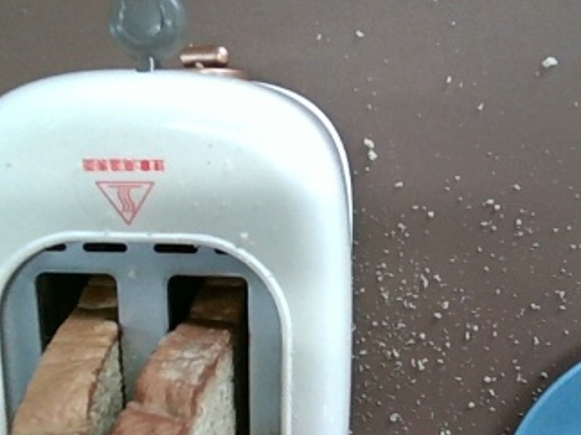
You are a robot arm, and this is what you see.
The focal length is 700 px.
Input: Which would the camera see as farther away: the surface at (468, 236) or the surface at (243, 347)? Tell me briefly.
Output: The surface at (468, 236), by depth.
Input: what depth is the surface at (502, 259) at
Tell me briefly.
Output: 0.373 m or so.
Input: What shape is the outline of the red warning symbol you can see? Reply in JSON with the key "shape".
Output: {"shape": "triangle"}
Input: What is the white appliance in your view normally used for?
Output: It is normally used for toasting slices of bread.
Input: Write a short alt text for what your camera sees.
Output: Two slices of bread sit in a white toaster on a brown surface scattered with crumbs.
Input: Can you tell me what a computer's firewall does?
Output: A firewall monitors network traffic and blocks connections that its rules don't allow.
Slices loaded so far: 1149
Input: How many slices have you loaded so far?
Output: I have loaded 1149 slices so far.
